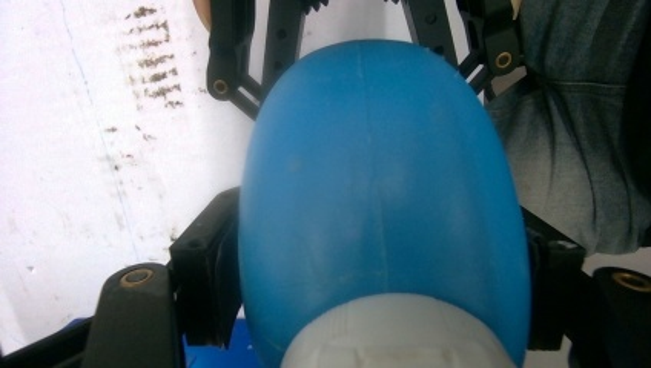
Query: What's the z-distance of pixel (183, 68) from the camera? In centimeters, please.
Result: Approximately 24.8 cm.
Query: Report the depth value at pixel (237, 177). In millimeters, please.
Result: Approximately 270 mm.
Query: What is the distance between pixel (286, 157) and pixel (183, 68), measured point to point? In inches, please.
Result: Approximately 8.7 in.
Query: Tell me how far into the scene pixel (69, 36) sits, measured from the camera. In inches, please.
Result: Approximately 9.8 in.
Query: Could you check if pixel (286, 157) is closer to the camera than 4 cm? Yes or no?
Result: No.
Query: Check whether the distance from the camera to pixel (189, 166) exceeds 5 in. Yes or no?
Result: Yes.
